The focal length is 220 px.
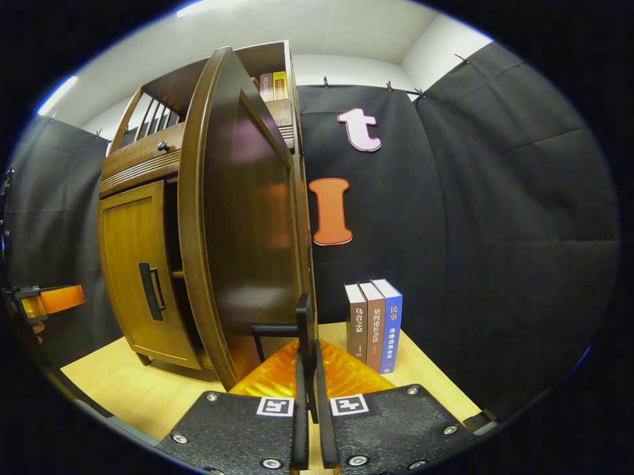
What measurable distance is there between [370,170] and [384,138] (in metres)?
0.236

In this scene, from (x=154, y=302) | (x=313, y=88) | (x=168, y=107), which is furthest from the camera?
(x=313, y=88)

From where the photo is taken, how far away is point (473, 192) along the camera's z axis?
73.8 centimetres

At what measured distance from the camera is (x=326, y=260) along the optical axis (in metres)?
0.891

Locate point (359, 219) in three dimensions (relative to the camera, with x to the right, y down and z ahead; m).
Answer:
(0.186, -0.089, 0.902)

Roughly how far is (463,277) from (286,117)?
3.287ft

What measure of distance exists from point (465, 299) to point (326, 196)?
2.808ft

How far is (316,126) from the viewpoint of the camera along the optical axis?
2.925ft

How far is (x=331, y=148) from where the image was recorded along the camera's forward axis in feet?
2.937

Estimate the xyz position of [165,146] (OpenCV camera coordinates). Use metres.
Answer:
(-0.330, -0.236, 0.337)

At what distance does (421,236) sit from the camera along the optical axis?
91.0 cm

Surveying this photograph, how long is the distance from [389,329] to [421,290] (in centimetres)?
57.9

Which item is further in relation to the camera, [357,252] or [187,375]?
[357,252]

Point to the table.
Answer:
(139, 389)

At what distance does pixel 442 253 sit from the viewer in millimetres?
907

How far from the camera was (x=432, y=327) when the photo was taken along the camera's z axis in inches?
35.55

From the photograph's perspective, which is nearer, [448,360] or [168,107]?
[168,107]

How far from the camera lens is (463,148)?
73.5 centimetres
